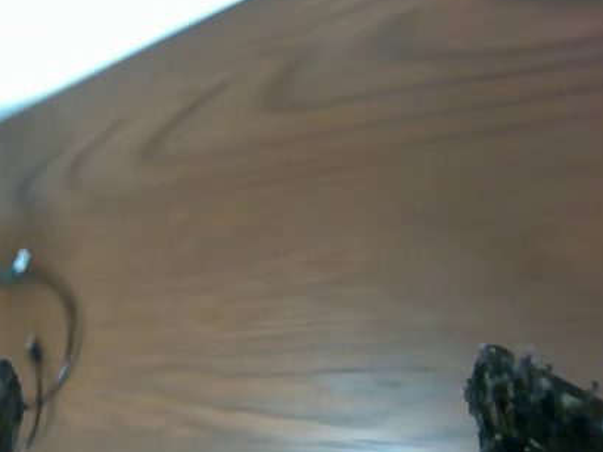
The distance from the camera to the surface at (254, 420) is 361 mm.
The surface at (512, 13) sits 314 mm from the camera.
The depth at the surface at (358, 199) is 343 mm.
Looking through the camera, the surface at (392, 164) is about 336 mm away.
The z-distance from the camera to the surface at (382, 119) is 342 mm.
distance from the surface at (392, 164) to the surface at (512, 13) is roughly 113 mm
